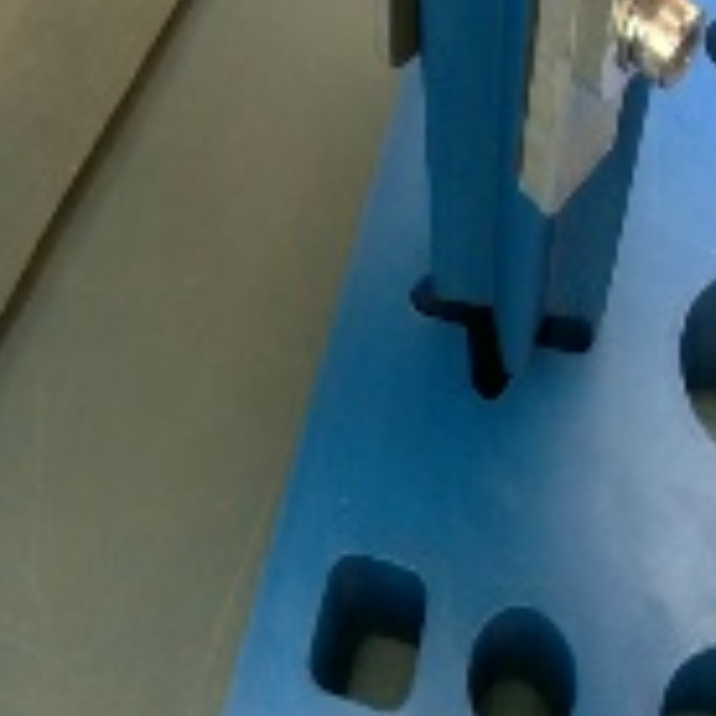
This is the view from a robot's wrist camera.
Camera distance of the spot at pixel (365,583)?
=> 19.8cm.
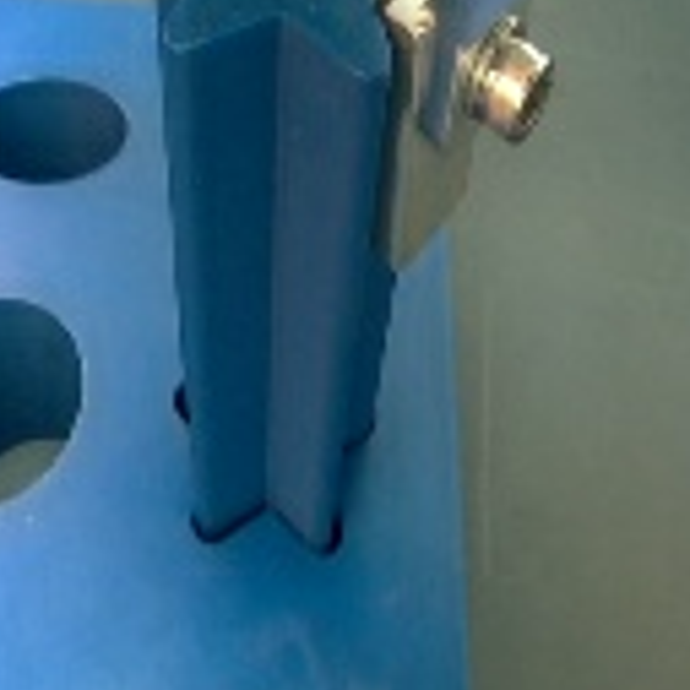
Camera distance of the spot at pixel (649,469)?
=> 25.6cm.
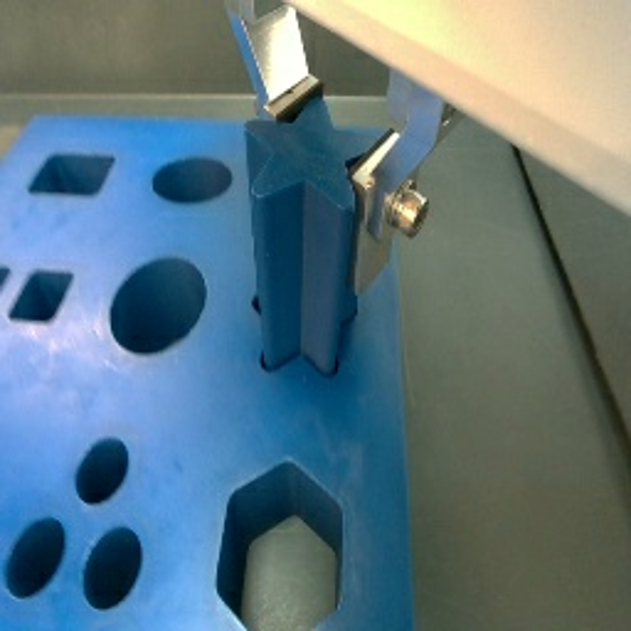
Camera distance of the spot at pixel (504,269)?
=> 24.7cm.
